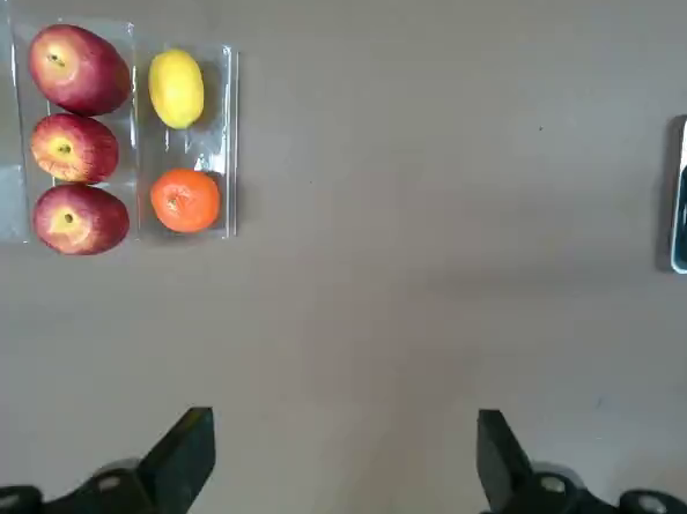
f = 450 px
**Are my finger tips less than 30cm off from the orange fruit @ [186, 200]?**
no

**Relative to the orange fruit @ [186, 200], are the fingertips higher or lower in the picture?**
lower

